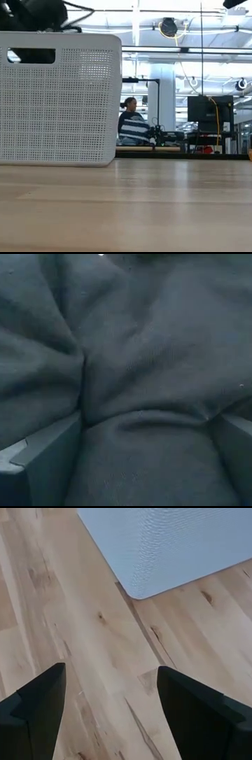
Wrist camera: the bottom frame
Q: Measure the gap from the fingertips to the bin at (196,543). Measure in centimetres.
A: 28.1 cm
